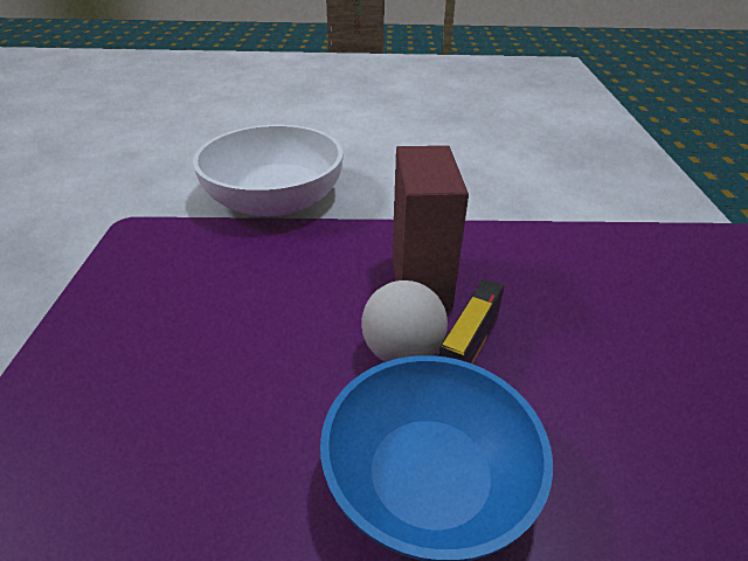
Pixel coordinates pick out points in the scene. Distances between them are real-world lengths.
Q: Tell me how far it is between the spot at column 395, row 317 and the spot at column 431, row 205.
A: 5.8 centimeters.
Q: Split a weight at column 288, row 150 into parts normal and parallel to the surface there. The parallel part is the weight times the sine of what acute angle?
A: 58 deg.
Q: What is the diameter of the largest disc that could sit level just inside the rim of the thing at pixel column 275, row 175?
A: 10.1 centimeters.
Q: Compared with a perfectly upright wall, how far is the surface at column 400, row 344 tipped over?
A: 16 deg.
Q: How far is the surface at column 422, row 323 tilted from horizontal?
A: 49 deg.
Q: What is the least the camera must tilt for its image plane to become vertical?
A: 39 deg.
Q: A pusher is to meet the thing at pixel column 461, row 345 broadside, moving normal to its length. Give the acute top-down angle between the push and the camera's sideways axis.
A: 29 deg.
